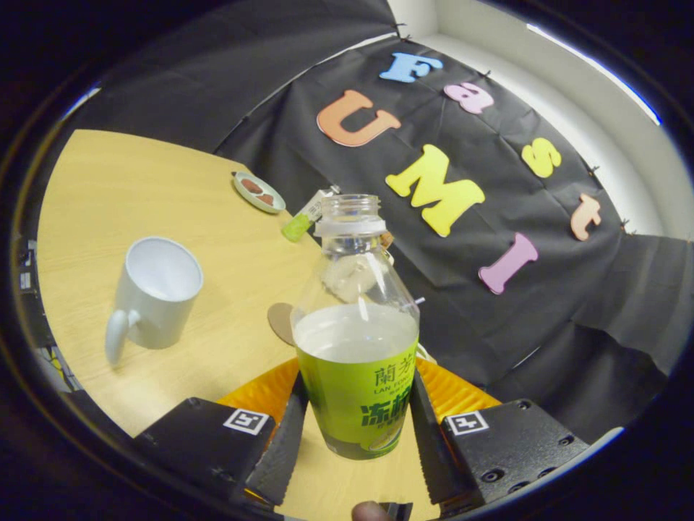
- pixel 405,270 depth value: 34.6 inches
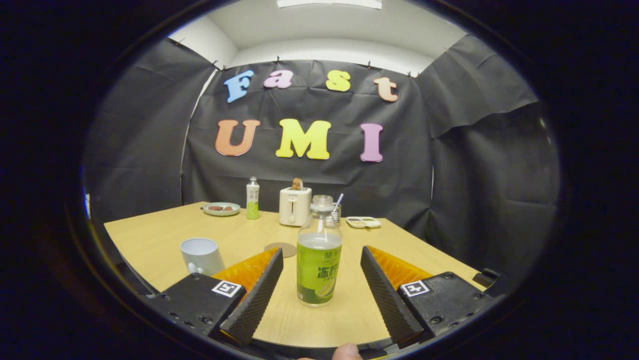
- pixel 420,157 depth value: 36.1 inches
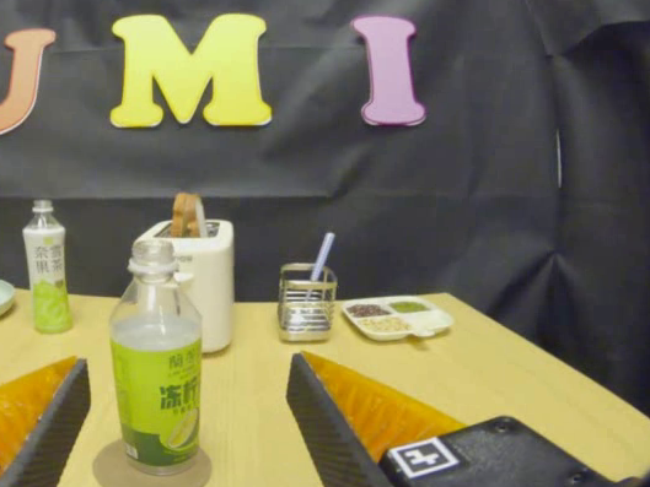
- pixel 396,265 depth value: 33.6 inches
